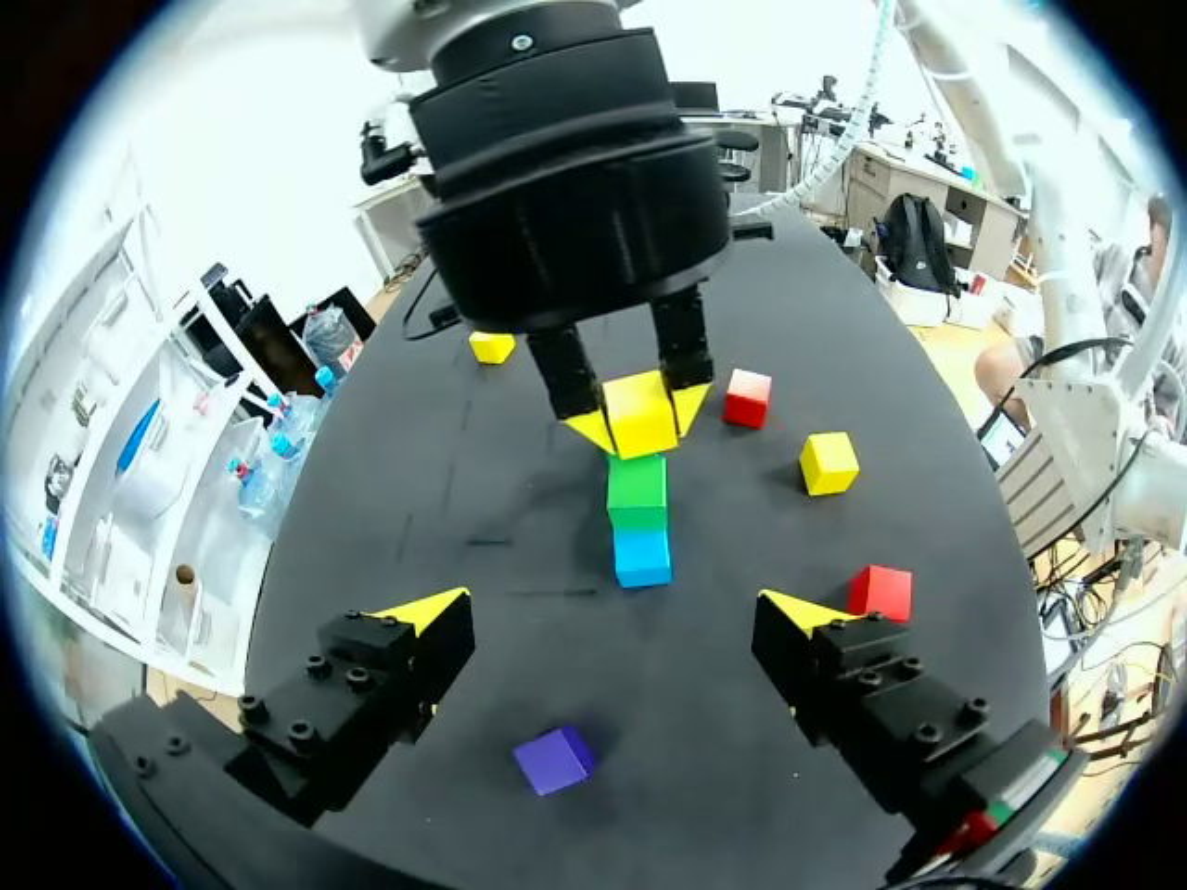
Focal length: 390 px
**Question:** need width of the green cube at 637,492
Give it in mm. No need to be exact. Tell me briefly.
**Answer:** The green cube at 637,492 is roughly 29mm across.

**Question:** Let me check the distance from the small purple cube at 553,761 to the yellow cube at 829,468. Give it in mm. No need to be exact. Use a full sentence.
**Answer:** A straight line from the small purple cube at 553,761 to the yellow cube at 829,468 would be 229mm long.

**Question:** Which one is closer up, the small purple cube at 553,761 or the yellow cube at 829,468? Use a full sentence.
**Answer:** For the small purple cube at 553,761 versus the yellow cube at 829,468, closer to the camera is the small purple cube.

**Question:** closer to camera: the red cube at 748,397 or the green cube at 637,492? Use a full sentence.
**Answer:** Checking the red cube at 748,397 against the green cube at 637,492, the one with less depth is the green cube.

